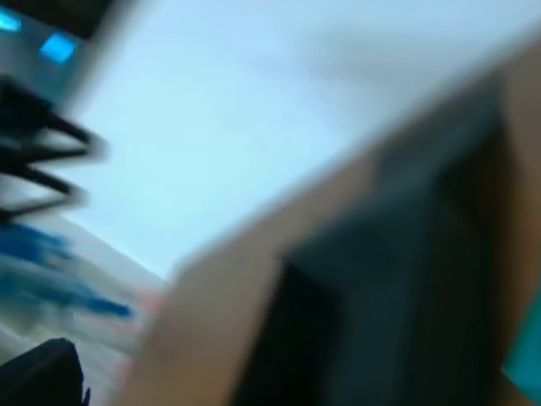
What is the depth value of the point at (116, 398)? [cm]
98.4 cm.
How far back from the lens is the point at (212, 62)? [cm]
76.8 cm.
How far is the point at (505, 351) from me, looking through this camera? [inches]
13.1 in.
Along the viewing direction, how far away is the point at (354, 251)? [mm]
482 mm.
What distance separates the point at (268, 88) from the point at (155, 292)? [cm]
76.5 cm.
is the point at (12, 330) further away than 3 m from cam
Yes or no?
No.
